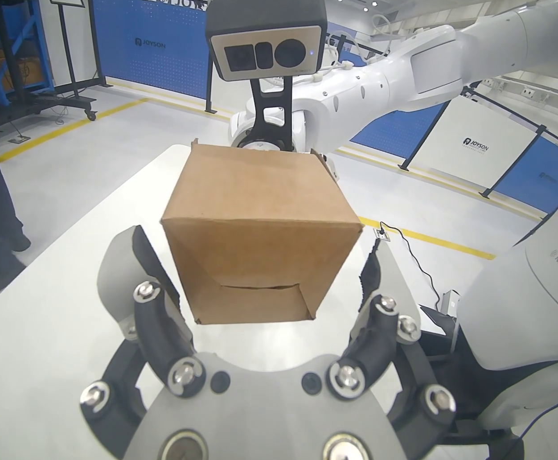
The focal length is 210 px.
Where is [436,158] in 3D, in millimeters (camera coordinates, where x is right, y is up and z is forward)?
(2279, 1044, 3117)

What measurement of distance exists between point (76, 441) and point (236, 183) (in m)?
0.298

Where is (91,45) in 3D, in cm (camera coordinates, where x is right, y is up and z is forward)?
(-235.0, 233.9, 232.7)

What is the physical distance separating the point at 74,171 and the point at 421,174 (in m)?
3.962

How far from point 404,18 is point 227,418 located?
20.352ft

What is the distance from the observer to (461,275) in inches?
65.15

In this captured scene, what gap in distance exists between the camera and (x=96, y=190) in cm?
127.5

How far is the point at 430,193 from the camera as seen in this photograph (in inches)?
106.94

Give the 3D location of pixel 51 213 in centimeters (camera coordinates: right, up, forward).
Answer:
(-127.5, 9.6, 106.1)

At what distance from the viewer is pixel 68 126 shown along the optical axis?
1737 mm

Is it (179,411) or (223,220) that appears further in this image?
(223,220)

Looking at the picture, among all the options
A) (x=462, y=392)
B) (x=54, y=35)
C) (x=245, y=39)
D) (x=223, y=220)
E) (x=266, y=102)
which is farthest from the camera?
(x=54, y=35)

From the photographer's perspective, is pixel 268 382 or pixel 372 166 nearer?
pixel 268 382

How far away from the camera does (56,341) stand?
222mm

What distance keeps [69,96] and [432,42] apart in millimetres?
3392

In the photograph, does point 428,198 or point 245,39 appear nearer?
point 245,39

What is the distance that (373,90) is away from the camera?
0.958 feet

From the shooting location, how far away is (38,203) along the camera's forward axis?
3.547 ft

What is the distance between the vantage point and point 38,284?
258mm

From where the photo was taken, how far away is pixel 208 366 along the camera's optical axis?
0.059 meters

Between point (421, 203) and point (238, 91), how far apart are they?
261.3cm

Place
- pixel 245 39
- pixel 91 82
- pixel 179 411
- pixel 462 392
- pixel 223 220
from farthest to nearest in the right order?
pixel 91 82
pixel 462 392
pixel 245 39
pixel 223 220
pixel 179 411

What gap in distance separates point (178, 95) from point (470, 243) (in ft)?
12.555
